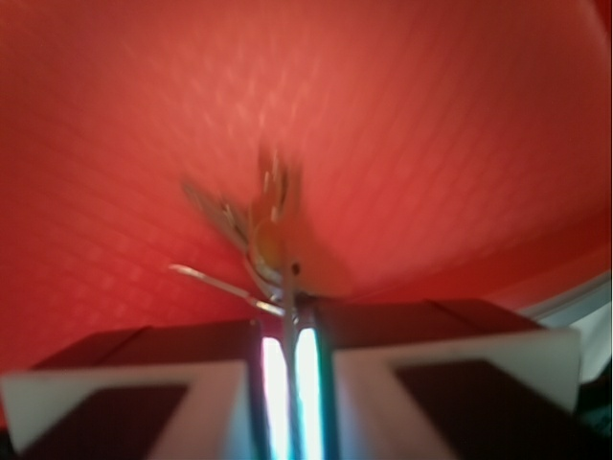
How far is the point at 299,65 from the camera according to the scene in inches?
4.38

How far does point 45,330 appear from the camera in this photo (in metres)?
0.118

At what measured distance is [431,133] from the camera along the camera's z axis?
11.8cm

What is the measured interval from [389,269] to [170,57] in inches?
4.41

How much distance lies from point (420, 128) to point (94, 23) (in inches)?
4.84

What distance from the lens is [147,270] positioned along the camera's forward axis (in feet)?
0.386

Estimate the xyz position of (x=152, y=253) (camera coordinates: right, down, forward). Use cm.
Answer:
(-5.2, 0.7, 11.7)

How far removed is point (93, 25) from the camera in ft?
0.333

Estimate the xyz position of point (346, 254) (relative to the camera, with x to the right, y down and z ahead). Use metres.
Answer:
(0.021, 0.008, 0.121)

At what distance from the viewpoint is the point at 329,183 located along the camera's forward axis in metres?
0.117

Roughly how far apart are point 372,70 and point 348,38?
1.4 centimetres

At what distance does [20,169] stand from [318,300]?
0.120 m

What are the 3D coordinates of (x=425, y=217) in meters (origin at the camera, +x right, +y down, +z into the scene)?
(0.052, -0.007, 0.122)

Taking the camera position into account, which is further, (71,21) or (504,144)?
(504,144)

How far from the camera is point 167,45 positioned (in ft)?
0.347

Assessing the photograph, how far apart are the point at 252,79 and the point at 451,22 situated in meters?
0.079

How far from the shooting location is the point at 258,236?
11.4 cm

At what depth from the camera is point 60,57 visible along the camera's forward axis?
102mm

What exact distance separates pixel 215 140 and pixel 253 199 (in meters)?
0.025
